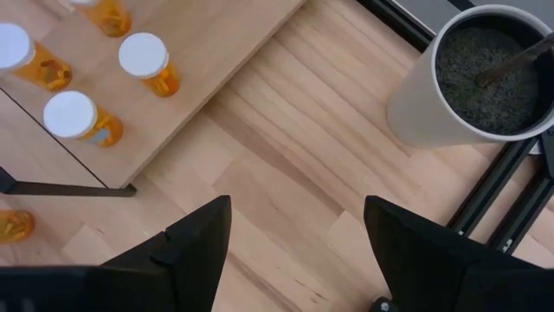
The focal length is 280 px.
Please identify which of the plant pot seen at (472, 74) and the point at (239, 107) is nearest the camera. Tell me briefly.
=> The plant pot seen at (472, 74), by the look of it.
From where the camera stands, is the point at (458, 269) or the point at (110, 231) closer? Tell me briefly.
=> The point at (458, 269) is closer to the camera.
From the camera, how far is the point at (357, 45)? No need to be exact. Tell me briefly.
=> It's 16 inches away.
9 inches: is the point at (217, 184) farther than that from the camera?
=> yes
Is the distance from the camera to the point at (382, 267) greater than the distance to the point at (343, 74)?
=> no
